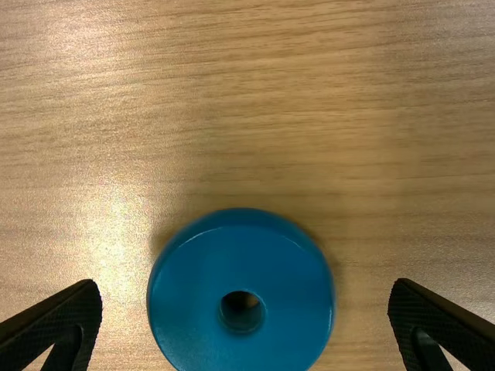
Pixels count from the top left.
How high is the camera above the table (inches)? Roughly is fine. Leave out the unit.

4

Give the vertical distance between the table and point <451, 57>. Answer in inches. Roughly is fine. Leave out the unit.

0

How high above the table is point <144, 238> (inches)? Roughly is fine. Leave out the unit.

0

